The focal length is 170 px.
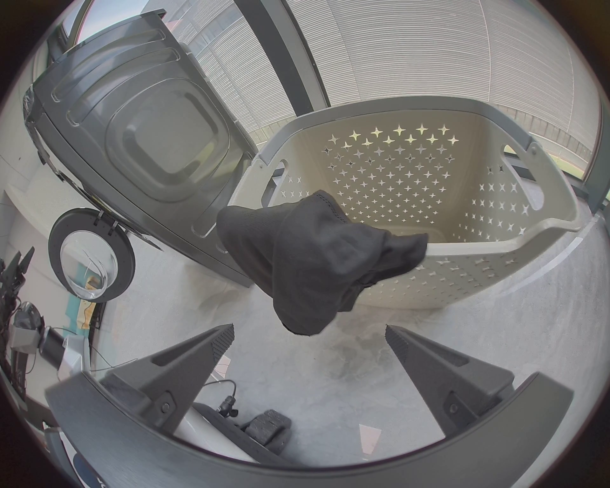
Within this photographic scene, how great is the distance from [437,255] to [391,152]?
254 millimetres

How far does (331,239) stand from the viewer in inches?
4.44

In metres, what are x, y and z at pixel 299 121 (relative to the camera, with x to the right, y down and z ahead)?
(-0.011, -0.222, 0.258)

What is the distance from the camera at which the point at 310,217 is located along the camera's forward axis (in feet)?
0.400

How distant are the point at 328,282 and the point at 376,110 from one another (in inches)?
11.22

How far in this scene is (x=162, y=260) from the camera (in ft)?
3.227

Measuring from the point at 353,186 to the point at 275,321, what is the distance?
0.428 m

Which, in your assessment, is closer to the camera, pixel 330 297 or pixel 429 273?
pixel 330 297

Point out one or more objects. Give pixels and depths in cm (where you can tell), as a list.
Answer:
- black garment (311, 260): 11.3 cm
- cream laundry basket (509, 234)

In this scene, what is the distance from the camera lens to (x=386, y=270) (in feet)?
0.392

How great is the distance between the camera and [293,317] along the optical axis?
0.160 m

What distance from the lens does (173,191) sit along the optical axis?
0.288m

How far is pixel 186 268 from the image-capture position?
784mm

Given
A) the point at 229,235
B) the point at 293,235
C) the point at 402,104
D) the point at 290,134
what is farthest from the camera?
the point at 290,134

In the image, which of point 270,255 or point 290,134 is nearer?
point 270,255

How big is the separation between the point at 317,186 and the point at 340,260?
0.290m

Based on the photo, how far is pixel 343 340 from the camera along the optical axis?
1.201ft

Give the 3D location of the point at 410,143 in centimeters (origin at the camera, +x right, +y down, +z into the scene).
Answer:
(19.0, -18.2, 23.9)
